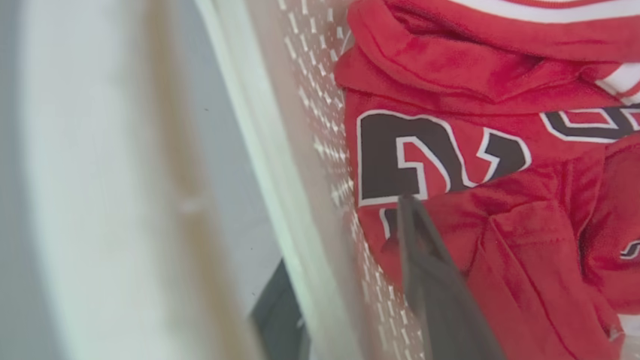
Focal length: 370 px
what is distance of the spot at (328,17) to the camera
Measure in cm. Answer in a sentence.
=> The distance between the camera and the spot at (328,17) comes out to 18.7 cm.
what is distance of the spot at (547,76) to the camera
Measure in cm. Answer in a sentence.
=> The distance between the camera and the spot at (547,76) comes out to 17.0 cm.
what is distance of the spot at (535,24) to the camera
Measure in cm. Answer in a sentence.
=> The distance between the camera and the spot at (535,24) comes out to 16.1 cm.
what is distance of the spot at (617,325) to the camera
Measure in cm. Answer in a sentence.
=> The distance between the camera and the spot at (617,325) comes out to 15.4 cm.
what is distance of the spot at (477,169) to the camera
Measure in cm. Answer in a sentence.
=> The distance between the camera and the spot at (477,169) comes out to 18.1 cm.
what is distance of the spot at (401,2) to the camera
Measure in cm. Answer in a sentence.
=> The distance between the camera and the spot at (401,2) comes out to 18.1 cm.
